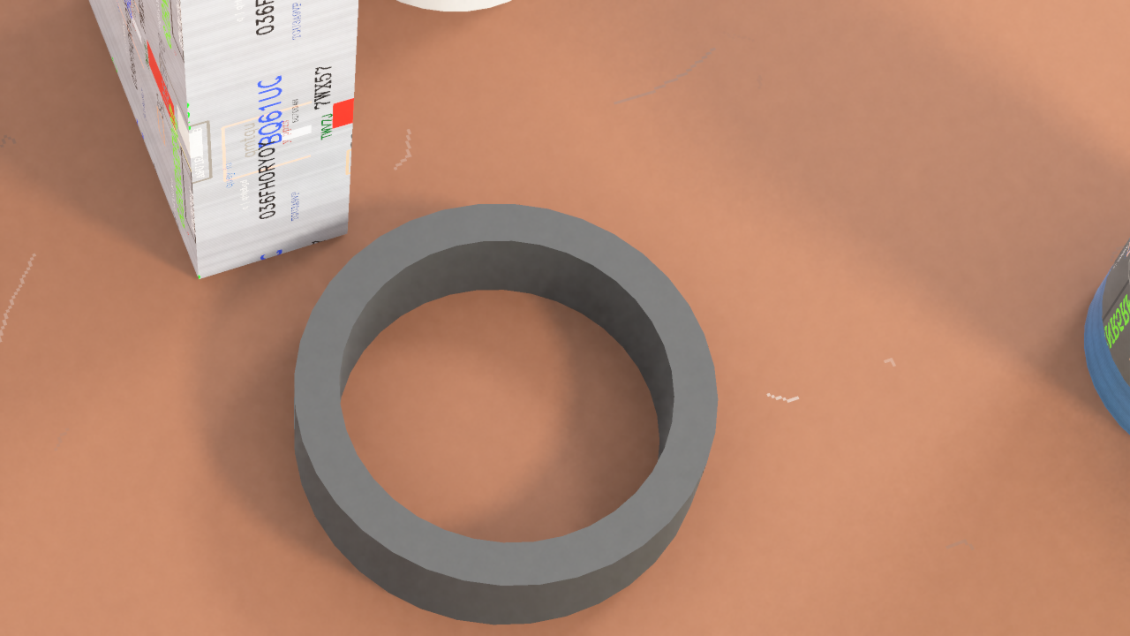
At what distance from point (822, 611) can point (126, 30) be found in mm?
210

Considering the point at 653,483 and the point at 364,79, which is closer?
the point at 653,483

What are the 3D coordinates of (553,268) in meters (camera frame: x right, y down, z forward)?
(-0.003, -0.012, 0.562)

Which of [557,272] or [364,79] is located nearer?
[557,272]

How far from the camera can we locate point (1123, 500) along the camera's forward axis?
566 millimetres

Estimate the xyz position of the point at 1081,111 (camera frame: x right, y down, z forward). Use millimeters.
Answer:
(135, -54, 618)

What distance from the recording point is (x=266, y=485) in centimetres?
54.5

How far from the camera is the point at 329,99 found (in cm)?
52.0

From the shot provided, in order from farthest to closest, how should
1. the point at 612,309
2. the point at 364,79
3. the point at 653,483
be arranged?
the point at 364,79 > the point at 612,309 > the point at 653,483

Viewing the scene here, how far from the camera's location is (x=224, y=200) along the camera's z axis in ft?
1.77

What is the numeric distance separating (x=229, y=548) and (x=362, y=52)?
0.14 meters

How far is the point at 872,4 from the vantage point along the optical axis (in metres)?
0.63

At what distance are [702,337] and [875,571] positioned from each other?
2.67 inches

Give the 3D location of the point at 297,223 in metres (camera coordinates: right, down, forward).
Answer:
(-0.063, -0.022, 0.563)

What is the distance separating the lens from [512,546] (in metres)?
0.52

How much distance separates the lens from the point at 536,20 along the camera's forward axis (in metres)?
0.61

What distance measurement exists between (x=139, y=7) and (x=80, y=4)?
85mm

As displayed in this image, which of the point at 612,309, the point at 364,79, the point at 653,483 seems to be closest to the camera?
the point at 653,483

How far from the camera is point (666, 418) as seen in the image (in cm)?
55.0

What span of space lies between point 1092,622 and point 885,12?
17.3 centimetres

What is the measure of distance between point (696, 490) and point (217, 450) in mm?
112

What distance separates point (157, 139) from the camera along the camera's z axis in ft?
1.83

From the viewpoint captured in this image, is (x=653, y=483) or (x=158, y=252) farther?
(x=158, y=252)
